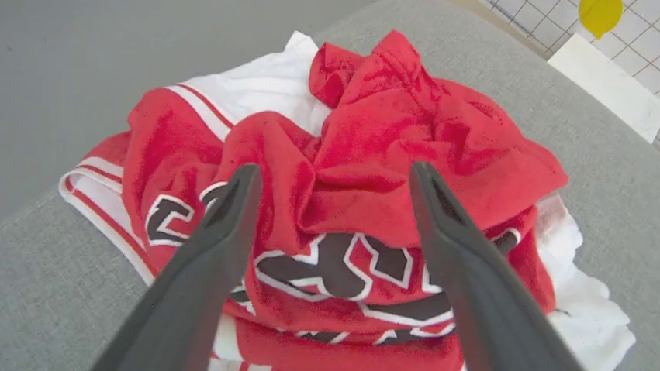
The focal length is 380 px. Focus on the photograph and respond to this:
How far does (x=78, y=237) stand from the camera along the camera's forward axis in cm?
19.8

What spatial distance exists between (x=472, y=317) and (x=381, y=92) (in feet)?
0.50

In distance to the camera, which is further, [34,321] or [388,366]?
[34,321]

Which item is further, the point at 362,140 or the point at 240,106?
the point at 240,106

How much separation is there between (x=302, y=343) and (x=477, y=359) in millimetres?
96

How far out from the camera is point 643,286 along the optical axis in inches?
9.01

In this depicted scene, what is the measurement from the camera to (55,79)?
2.098ft

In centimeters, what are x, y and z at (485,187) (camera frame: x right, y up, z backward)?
(6.8, 0.0, -16.8)

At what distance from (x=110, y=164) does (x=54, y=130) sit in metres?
0.51

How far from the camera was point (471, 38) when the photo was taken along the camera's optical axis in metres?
0.33

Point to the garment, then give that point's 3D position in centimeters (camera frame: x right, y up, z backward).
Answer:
(384, 115), at (2.8, 3.7, -19.6)

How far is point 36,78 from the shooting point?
0.63 meters

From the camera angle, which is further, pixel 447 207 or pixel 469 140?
pixel 469 140

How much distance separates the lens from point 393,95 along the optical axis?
0.661ft

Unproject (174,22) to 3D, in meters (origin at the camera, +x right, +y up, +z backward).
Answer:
(-0.317, 0.333, -0.734)

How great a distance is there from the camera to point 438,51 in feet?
1.02

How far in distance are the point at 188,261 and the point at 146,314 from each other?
0.01m

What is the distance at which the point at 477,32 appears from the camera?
339 mm
